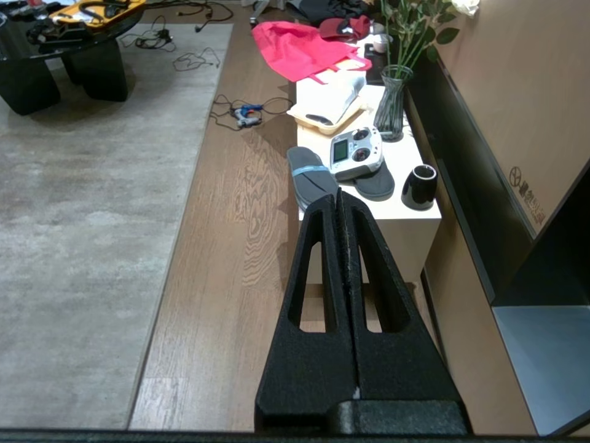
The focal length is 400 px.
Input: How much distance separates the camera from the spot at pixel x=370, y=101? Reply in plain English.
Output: From the lens, the spot at pixel x=370, y=101 is about 1.42 m away.
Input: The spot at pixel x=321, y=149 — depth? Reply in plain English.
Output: The distance between the camera and the spot at pixel x=321, y=149 comes out to 1.22 m.
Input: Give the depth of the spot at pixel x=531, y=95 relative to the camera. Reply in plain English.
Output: The spot at pixel x=531, y=95 has a depth from the camera of 0.79 m.
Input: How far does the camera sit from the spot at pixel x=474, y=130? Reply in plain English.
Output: From where the picture was taken, the spot at pixel x=474, y=130 is about 1.02 m away.
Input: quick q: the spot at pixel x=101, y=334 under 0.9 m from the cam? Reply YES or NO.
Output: NO
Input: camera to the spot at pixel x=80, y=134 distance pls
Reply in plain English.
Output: The camera sees the spot at pixel x=80, y=134 at a depth of 1.98 m.
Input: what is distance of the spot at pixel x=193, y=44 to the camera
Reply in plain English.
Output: The distance between the lens and the spot at pixel x=193, y=44 is 2.65 m.
